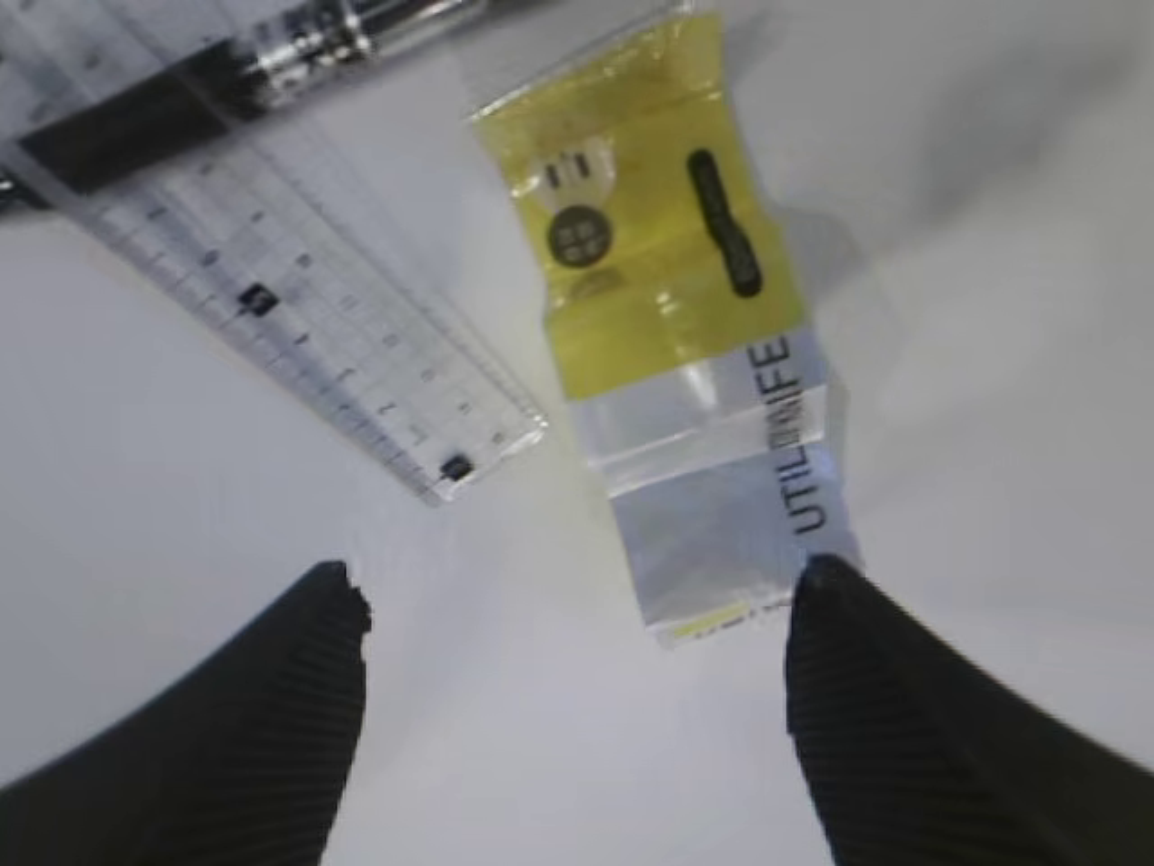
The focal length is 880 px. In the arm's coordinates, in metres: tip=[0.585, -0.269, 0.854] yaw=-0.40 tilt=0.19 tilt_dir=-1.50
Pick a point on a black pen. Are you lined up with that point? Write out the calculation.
Black pen: pixel (201, 98)
Going straight down, the gripper lands at: (540, 369)
Offset right in the image ≈ -0.049 m
Offset up in the image ≈ 0.052 m
Image right, in the arm's axes = (cos(yaw), sin(yaw)) = (cos(-0.40), sin(-0.40)) = (0.921, -0.389)
Image up, in the arm's axes = (-sin(yaw), cos(yaw)) = (0.389, 0.921)
Move = offset right * image right + offset up * image up = -0.049 * (0.921, -0.389) + 0.052 * (0.389, 0.921) = (-0.025, 0.067) m
Goal = tip + move = (0.585, -0.269) + (-0.025, 0.067) = (0.560, -0.202) m
Distance to move = sqrt((-0.025)^2 + 0.067^2) = 0.072 m
Lined up (within 0.02 m)? 0.072 >= 0.02, so no
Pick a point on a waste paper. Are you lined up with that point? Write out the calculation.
Waste paper: pixel (684, 341)
Going straight down, the gripper lands at: (540, 369)
Offset right in the image ≈ 0.020 m
Offset up in the image ≈ 0.019 m
Image right, in the arm's axes = (cos(yaw), sin(yaw)) = (cos(-0.40), sin(-0.40)) = (0.921, -0.389)
Image up, in the arm's axes = (-sin(yaw), cos(yaw)) = (0.389, 0.921)
Move = offset right * image right + offset up * image up = 0.020 * (0.921, -0.389) + 0.019 * (0.389, 0.921) = (0.026, 0.010) m
Goal = tip + move = (0.585, -0.269) + (0.026, 0.010) = (0.611, -0.259) m
Distance to move = sqrt(0.026^2 + 0.010^2) = 0.028 m
Lined up (within 0.02 m)? 0.028 >= 0.02, so no
